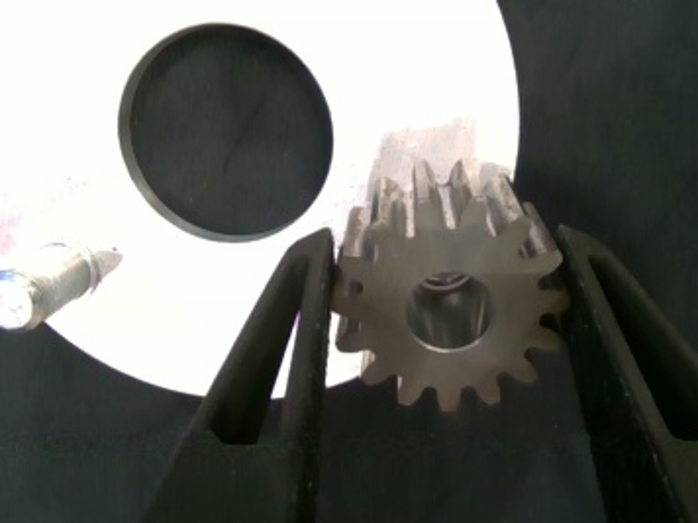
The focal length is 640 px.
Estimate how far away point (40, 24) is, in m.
0.143
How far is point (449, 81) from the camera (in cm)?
14.6
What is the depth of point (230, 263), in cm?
15.9
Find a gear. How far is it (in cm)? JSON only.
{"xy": [449, 257], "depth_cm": 10.5}
